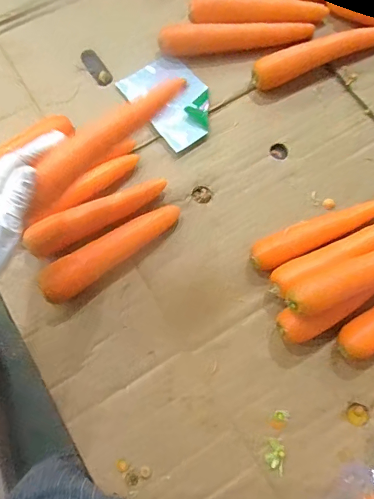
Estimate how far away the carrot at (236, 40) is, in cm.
55.4
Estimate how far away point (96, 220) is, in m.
0.454
